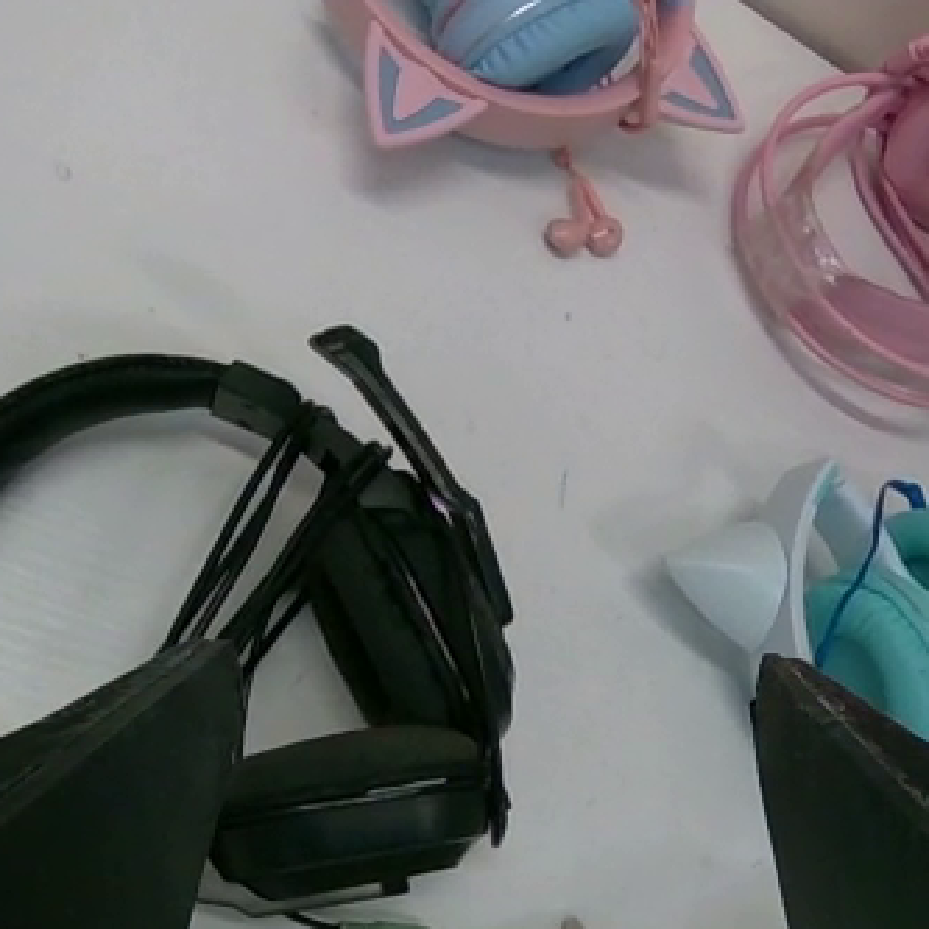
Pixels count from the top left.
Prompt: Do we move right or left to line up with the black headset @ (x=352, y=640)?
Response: Left, judging by the image.

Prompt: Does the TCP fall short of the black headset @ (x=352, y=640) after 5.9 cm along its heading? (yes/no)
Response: yes

